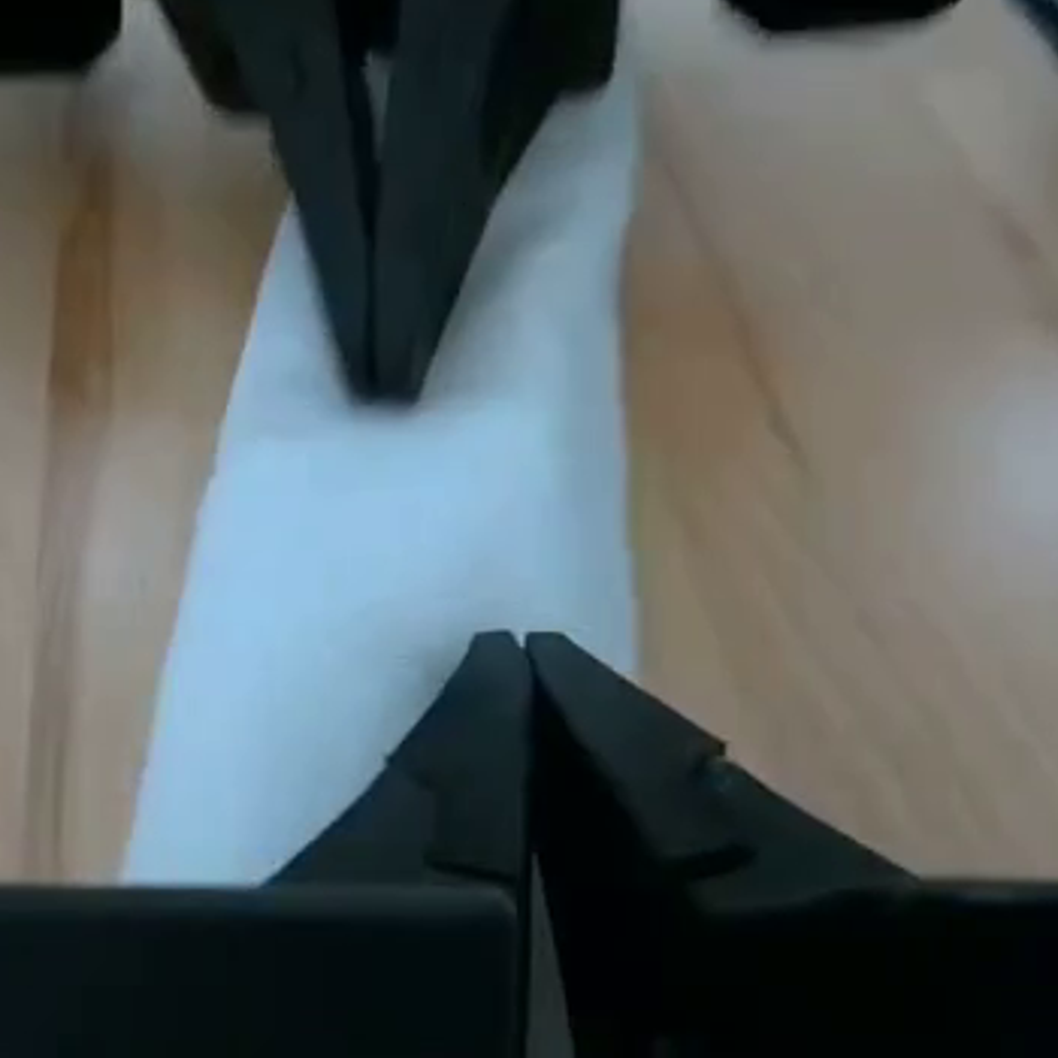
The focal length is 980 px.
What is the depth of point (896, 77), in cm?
24.6
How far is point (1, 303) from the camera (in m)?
0.176
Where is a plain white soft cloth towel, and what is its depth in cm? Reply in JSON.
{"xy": [409, 527], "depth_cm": 13.2}
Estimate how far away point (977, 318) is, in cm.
19.5
